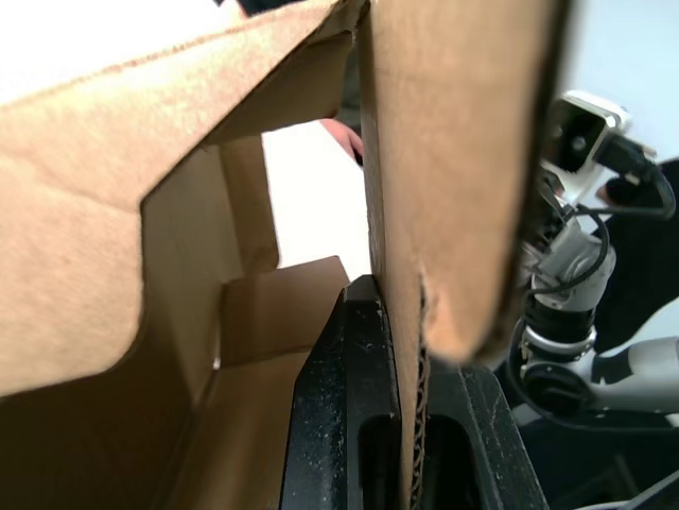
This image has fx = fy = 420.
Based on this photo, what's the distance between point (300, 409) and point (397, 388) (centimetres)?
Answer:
1.5
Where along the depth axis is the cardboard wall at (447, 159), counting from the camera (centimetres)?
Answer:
4.6
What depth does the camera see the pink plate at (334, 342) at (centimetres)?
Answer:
No pink plate in view.
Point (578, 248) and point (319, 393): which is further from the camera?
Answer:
point (578, 248)
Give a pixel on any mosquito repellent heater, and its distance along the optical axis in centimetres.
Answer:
Not found.
